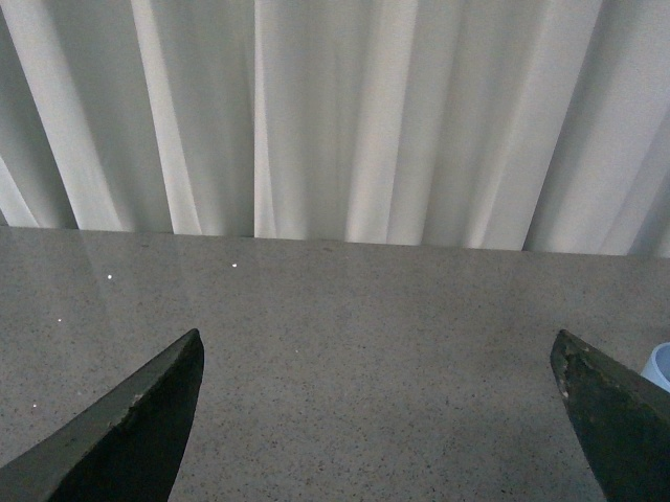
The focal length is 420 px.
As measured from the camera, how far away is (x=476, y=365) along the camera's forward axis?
45.8 cm

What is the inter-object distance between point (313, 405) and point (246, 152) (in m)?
0.396

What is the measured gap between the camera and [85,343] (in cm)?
46.4

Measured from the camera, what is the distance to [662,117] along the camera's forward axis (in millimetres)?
544

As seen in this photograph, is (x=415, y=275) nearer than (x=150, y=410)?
No

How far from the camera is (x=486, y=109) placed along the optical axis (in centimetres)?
57.5

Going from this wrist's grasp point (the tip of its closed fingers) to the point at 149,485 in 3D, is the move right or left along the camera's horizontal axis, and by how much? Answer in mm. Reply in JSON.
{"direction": "left", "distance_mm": 43}

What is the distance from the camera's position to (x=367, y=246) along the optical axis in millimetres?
677

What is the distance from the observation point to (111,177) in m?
0.628

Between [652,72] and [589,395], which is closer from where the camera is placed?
[589,395]

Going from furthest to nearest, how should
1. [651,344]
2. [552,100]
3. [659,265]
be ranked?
[659,265] → [552,100] → [651,344]

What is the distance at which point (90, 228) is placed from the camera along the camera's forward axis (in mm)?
687

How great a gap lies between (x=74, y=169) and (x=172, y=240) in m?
0.171

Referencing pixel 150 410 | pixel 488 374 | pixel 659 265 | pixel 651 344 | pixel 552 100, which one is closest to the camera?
pixel 150 410

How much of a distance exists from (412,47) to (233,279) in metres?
0.380

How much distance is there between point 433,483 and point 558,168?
1.638 ft

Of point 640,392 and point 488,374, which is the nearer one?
point 640,392

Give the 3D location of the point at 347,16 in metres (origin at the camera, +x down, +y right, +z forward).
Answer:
(-0.305, 0.016, 0.525)

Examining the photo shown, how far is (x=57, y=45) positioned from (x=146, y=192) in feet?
0.753

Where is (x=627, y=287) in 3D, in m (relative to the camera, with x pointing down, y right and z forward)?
(0.043, 0.423, 0.598)

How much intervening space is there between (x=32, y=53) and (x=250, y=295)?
406 mm

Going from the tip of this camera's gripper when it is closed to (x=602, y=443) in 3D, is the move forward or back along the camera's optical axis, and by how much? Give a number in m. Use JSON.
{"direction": "back", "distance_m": 0.019}

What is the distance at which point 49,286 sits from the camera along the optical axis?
1.823 feet

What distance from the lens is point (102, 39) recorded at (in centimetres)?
53.7

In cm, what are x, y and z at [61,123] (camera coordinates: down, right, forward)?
(-18.5, -37.9, 57.3)

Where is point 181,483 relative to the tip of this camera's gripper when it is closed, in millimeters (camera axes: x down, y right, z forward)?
(163, -134, 236)

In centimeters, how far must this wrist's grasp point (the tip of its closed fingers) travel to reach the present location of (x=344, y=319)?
42.2
